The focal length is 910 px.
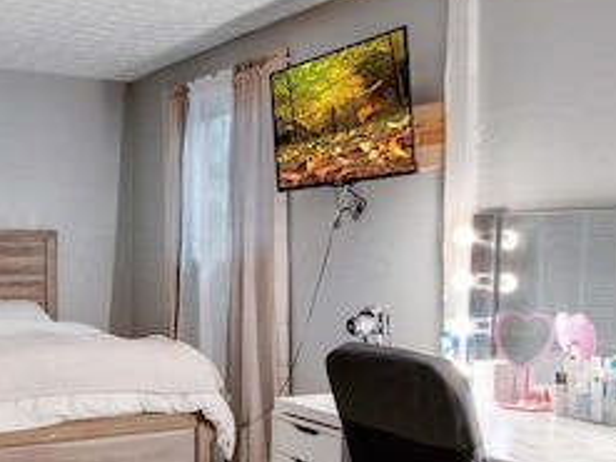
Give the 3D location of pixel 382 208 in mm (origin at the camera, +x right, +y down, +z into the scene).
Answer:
(314, -94, 3961)

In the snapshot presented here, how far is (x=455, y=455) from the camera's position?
6.77ft

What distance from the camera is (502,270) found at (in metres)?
3.25

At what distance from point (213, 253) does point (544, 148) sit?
2.30m

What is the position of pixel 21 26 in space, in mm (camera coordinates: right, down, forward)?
(-1465, -1041, 4574)

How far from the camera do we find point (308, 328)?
14.4ft

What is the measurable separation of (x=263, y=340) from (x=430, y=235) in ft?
3.99

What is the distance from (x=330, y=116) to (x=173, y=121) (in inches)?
68.0

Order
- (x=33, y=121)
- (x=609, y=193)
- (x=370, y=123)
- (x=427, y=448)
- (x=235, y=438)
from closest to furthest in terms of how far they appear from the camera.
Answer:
1. (x=427, y=448)
2. (x=609, y=193)
3. (x=370, y=123)
4. (x=235, y=438)
5. (x=33, y=121)

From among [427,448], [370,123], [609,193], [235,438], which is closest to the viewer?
[427,448]

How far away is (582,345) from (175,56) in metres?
3.25

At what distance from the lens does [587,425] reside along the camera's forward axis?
8.76 ft

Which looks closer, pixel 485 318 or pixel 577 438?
pixel 577 438

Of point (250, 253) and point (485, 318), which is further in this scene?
point (250, 253)

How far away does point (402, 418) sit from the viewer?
2.15 meters

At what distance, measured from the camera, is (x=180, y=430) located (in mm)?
3798

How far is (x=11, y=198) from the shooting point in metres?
5.64

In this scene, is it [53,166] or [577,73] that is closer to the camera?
[577,73]

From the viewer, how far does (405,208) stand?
151 inches

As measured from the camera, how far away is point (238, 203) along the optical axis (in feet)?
15.5

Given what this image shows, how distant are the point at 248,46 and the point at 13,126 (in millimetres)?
1740

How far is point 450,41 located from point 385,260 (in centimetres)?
95

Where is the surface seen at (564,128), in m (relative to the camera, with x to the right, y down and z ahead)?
(0.84, -0.34, 3.12)
